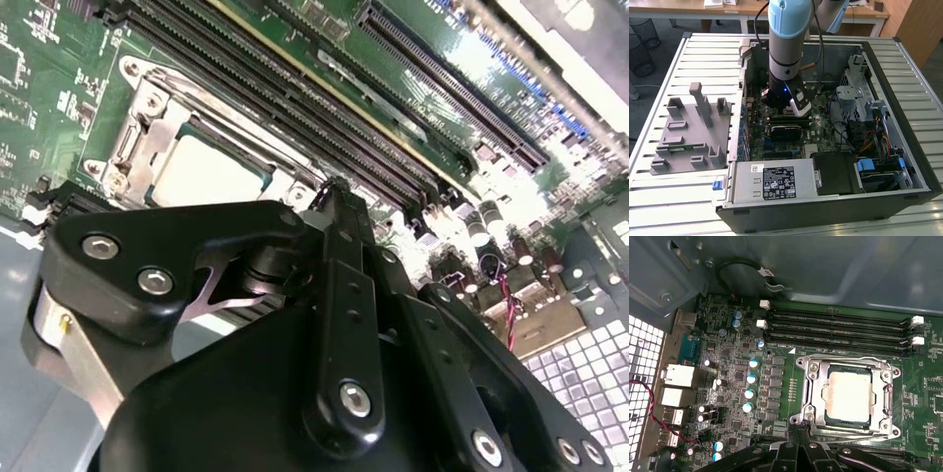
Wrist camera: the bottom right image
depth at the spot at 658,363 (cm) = 15.9
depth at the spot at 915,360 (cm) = 19.4
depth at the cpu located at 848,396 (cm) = 18.0
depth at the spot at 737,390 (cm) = 19.0
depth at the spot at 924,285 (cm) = 15.8
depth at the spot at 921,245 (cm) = 12.0
